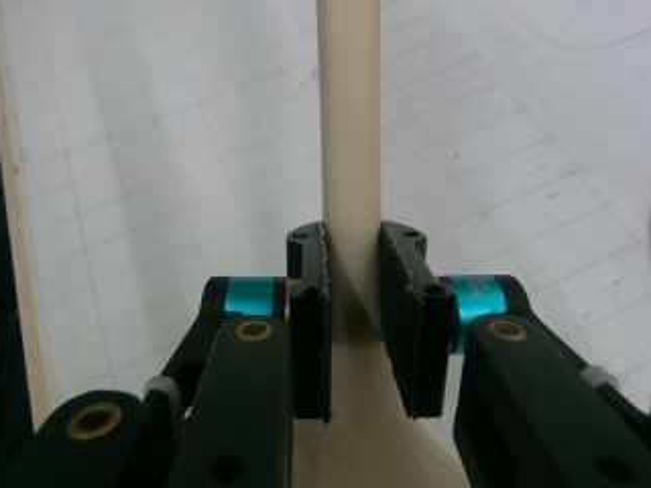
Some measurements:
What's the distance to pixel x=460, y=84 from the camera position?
22.0 cm
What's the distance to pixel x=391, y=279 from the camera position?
9.7 cm
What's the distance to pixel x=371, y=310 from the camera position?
11.5 cm
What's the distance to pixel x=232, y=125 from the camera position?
22.0 cm
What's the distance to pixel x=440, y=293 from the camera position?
7.9 cm
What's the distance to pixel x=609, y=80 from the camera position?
21.5 cm
